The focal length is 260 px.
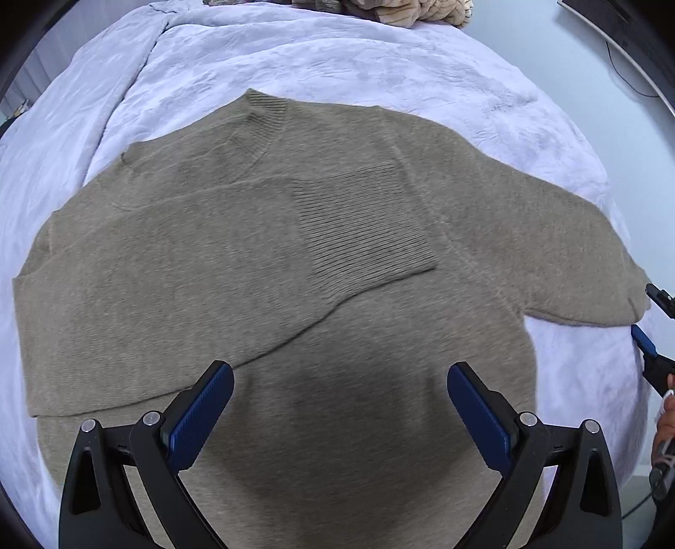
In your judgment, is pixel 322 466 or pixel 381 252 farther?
pixel 381 252

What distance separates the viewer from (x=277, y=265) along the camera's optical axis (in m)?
0.151

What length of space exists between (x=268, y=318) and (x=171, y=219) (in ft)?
0.320

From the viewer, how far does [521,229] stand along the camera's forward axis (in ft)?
0.589

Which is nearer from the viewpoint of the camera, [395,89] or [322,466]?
[322,466]

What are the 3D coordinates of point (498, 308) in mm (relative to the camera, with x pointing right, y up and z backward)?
(111, -14, -158)

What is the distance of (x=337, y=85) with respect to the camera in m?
0.190

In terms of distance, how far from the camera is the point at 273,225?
157mm

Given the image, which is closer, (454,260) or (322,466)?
(322,466)

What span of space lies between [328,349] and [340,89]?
0.725ft

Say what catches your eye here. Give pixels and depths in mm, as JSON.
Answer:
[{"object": "taupe knit sweater", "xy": [294, 262], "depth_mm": 153}, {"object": "pale lavender blanket", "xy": [337, 62], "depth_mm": 195}]

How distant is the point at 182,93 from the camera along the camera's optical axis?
171mm

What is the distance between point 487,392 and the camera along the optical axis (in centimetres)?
8.3

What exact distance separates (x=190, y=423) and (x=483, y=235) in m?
0.207

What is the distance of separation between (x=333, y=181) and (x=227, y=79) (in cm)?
17.1

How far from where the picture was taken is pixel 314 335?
0.471 ft

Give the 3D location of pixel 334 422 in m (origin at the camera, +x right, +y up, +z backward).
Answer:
(-0.003, -0.075, -0.132)

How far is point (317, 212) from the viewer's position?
16.2cm
